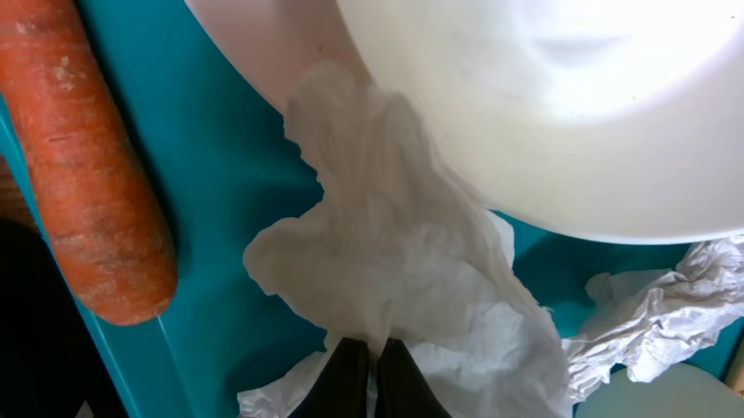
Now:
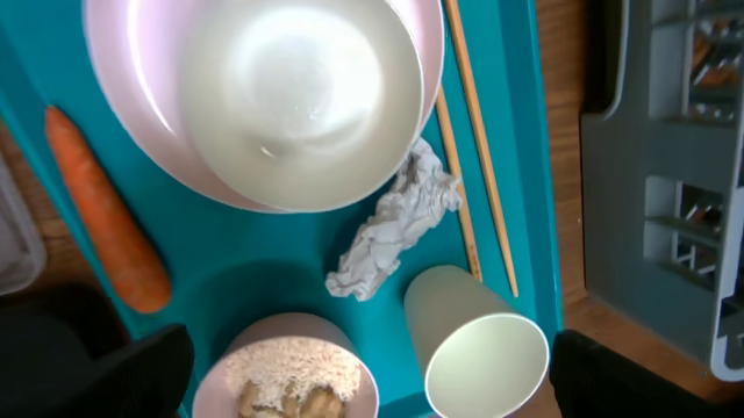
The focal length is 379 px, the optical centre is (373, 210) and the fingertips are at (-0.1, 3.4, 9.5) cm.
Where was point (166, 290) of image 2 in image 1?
[163, 288]
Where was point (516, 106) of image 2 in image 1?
out of view
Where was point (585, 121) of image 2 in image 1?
out of view
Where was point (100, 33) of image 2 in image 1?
out of view
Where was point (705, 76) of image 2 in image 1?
out of view
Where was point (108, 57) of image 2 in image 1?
out of view
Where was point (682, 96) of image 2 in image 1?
out of view
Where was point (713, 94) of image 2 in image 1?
out of view
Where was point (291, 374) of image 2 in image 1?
out of view
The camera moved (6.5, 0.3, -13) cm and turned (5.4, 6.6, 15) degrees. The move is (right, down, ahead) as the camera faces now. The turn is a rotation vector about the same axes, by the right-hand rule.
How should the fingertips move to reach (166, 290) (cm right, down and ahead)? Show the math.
Same point in image 1: (163, 288)
Lens distortion: small
Corrected for the turn = (163, 288) rotated by (-5.4, -6.6, -15) degrees = (130, 397)
Shift in y = 397 - 290 = 107 px
Pixels from centre = 397 - 210 = 187 px
Depth = (focal length * move down - pixels from centre * move ahead) / shift = (379 * 0.3 - 187 * (-13)) / 107 = (113.7 - (-2431)) / 107 = 2544.7 / 107 = 23.8 cm
Right of the camera = (x - centre x) * depth / focal length = (166 - 373) * 23.8 / 379 = -13.0 cm
Down from the camera = (y - centre y) * depth / focal length = (290 - 210) * 23.8 / 379 = 5.0 cm
Offset = (right, down, depth) - fingertips = (-13.0, 5.0, 23.8) - (-0.1, 3.4, 9.5) = (-12.9, 1.6, 14.3) cm
Is that point where the fingertips would close? no
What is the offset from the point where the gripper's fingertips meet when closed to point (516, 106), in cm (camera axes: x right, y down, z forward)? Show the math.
Same point in image 1: out of view, so can't triangulate
Estimated depth ≈ 25.2 cm
Right of the camera = (x - centre x) * depth / focal length = (516 - 373) * 25.2 / 379 = 9.5 cm
Down from the camera = (y - centre y) * depth / focal length = (106 - 210) * 25.2 / 379 = -6.9 cm
Offset = (right, down, depth) - fingertips = (9.5, -6.9, 25.2) - (-0.1, 3.4, 9.5) = (9.6, -10.3, 15.7) cm
Is that point where the fingertips would close? no
